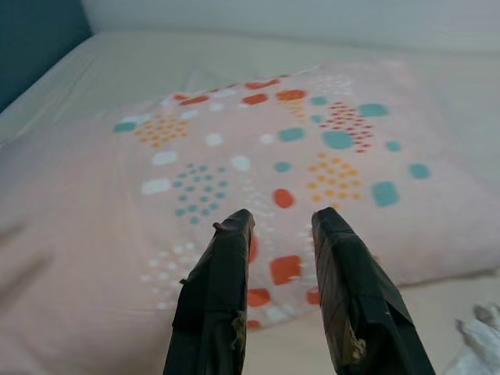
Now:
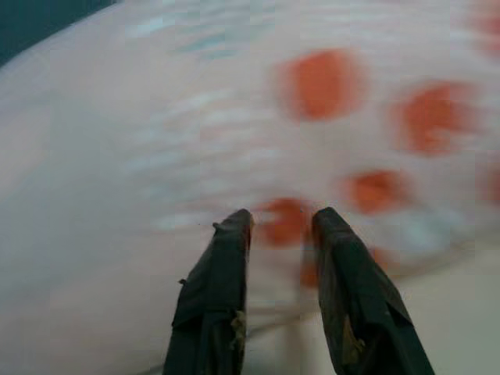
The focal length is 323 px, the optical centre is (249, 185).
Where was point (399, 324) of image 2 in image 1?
on the gripper
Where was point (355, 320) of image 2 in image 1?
on the gripper
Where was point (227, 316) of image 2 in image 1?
on the gripper
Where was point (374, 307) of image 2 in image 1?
on the gripper
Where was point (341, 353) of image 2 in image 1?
on the gripper
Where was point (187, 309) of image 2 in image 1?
on the gripper
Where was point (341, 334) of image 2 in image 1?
on the gripper
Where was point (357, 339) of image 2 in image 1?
on the gripper
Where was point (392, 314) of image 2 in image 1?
on the gripper
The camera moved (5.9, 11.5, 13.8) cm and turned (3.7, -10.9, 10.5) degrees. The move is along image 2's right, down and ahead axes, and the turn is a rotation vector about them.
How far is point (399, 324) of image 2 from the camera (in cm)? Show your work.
Match in image 1: it moves with the camera, so can't triangulate
Depth by eye ≈ 6.5 cm
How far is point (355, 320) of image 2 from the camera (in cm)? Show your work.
Match in image 1: it moves with the camera, so can't triangulate
Depth by eye ≈ 6.6 cm
